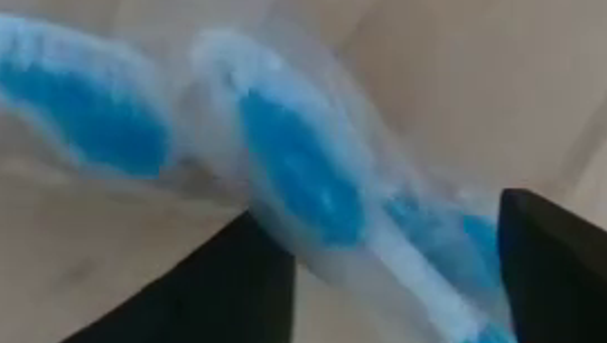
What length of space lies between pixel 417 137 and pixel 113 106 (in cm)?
5.4

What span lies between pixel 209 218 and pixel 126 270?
14 mm

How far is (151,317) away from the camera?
0.069m

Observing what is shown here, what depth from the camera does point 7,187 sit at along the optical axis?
0.340 ft

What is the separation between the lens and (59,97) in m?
0.097

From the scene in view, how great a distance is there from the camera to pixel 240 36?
0.105 metres

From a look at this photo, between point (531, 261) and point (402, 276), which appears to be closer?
point (531, 261)

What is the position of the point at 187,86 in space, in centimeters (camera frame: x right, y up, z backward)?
(-1.6, 1.2, -10.3)

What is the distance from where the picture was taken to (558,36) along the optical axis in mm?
129

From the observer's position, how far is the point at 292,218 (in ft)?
0.357

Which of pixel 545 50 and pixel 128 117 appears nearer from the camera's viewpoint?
pixel 128 117

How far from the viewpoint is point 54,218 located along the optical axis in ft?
0.351

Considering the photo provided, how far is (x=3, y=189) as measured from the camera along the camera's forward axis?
0.104 m

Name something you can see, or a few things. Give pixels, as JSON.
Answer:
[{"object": "clear pack", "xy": [162, 126]}]

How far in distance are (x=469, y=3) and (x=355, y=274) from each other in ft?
0.163

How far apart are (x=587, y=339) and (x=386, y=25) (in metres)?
0.061

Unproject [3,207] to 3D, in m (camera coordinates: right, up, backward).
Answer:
(-0.042, -0.005, -0.104)
